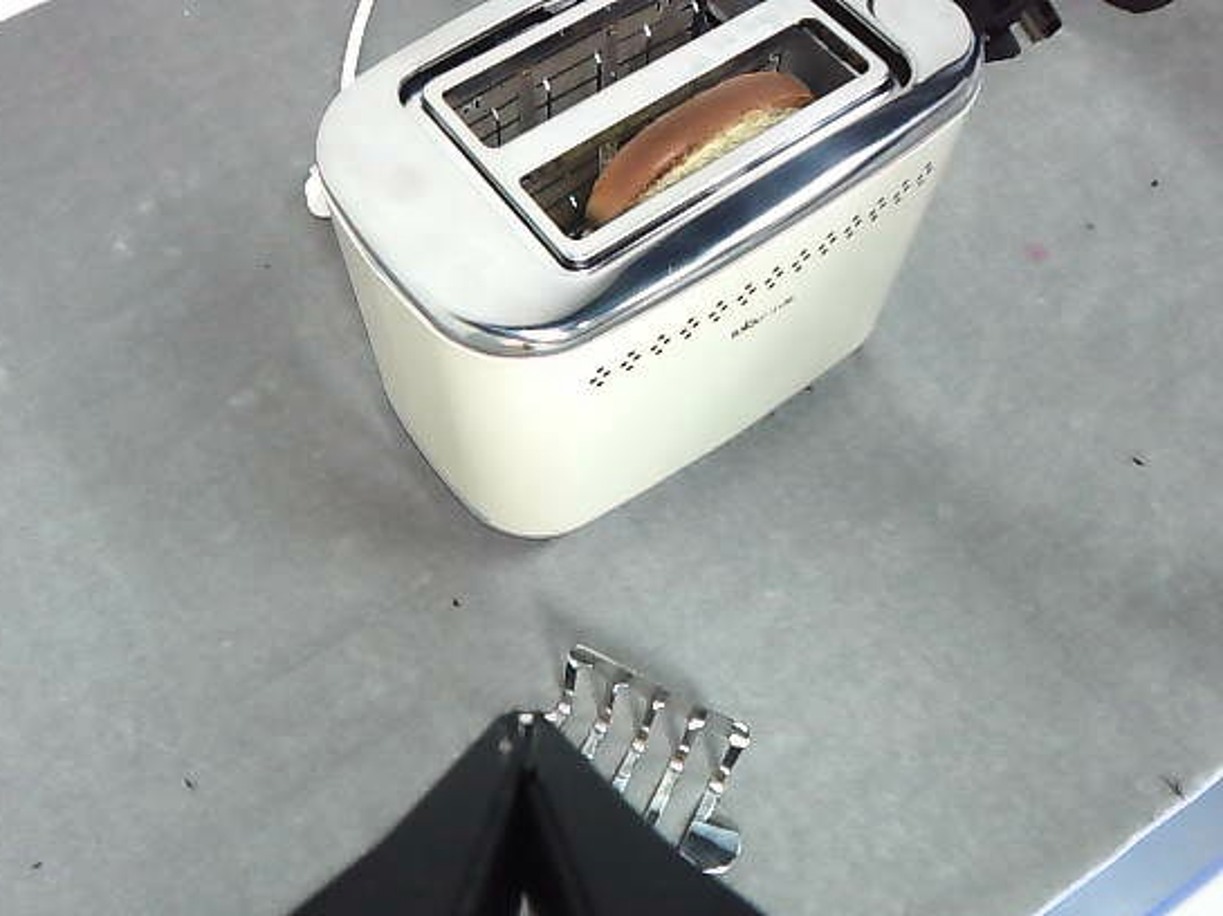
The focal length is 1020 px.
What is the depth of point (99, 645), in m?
0.500
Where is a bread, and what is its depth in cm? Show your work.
Pixel: (721, 117)
Endpoints: (590, 195), (791, 76)
Size in pixels = sqrt((791 - 590)**2 + (195 - 76)**2) = 234 px
Physical size ~ 9.3 cm
Distance from the camera = focal length * physical size / size in pixels = 1020 * 9.3 / 234 = 40.5 cm
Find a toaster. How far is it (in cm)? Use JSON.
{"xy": [562, 360], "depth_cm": 35.3}
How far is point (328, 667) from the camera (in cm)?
49.0
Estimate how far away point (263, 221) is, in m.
0.606
